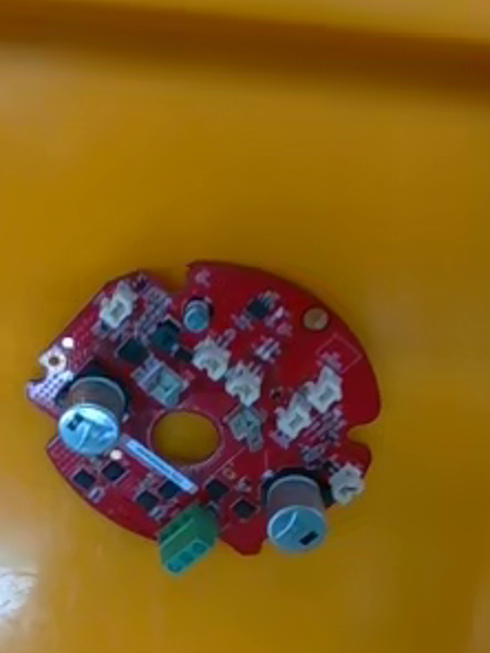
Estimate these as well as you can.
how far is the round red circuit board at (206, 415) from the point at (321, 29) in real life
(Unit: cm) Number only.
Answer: 11.0
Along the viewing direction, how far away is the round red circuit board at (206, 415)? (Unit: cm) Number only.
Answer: 23.7
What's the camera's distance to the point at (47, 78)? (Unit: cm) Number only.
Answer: 21.0
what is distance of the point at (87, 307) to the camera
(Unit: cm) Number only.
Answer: 22.2
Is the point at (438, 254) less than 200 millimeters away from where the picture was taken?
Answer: No
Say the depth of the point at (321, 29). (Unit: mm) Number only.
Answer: 162
